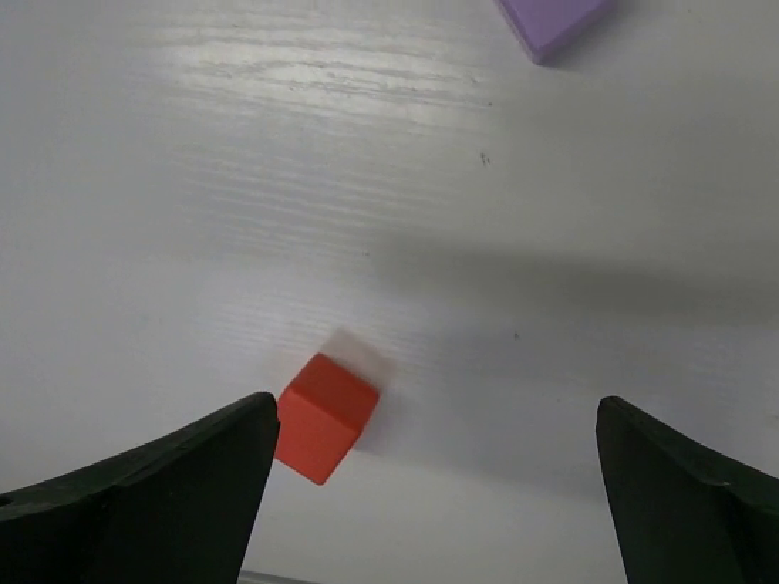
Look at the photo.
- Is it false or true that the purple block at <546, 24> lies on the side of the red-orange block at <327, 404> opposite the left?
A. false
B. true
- B
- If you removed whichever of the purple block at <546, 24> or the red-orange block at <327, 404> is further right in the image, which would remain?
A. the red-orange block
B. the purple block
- A
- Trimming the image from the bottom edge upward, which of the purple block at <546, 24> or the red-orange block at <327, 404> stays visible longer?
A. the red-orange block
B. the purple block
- B
